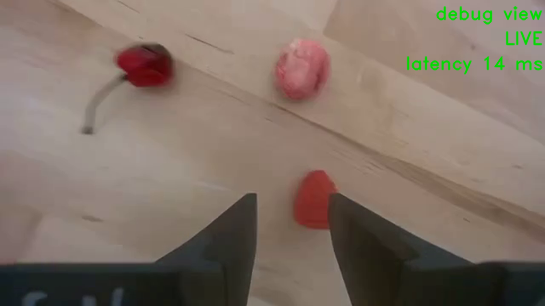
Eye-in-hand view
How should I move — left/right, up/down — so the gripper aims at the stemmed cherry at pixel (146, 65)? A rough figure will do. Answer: 0.07 meters to the left, then 0.05 meters up
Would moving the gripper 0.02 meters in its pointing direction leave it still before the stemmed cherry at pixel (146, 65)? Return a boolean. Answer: true
